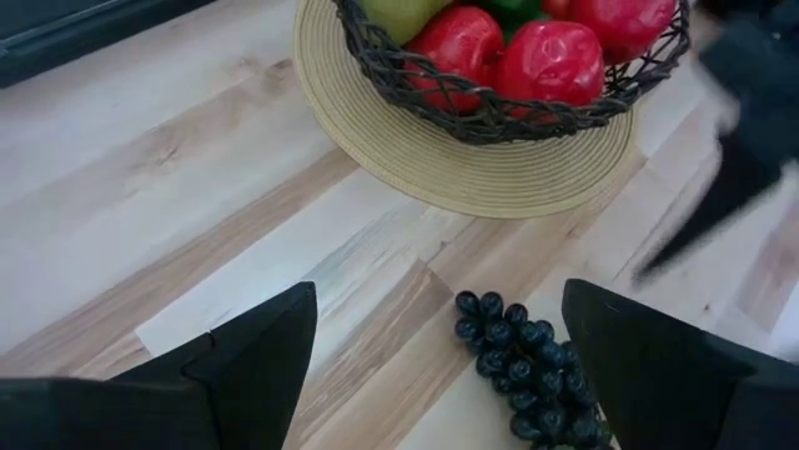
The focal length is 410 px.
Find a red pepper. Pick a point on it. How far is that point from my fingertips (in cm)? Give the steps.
Where the fingertips would meet: pixel (440, 300), depth ≈ 11.0 cm
Red pepper: pixel (551, 64), depth ≈ 29.0 cm
Ahead = object depth - fingertip depth = 29.0 - 11.0 = 18.0 cm
Right of the fingertips ≈ 9.7 cm
Down from the fingertips ≈ -13.8 cm
Total distance = √(ahead² + right² + down²) = √(18.0² + 9.7² + (-13.8)²) = 24.7 cm
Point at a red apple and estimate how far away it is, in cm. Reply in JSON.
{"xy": [462, 43], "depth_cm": 30.7}
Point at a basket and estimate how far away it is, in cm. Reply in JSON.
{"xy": [553, 119], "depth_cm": 29.1}
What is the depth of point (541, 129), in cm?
30.8
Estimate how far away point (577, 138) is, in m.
0.41
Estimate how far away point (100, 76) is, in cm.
33.9
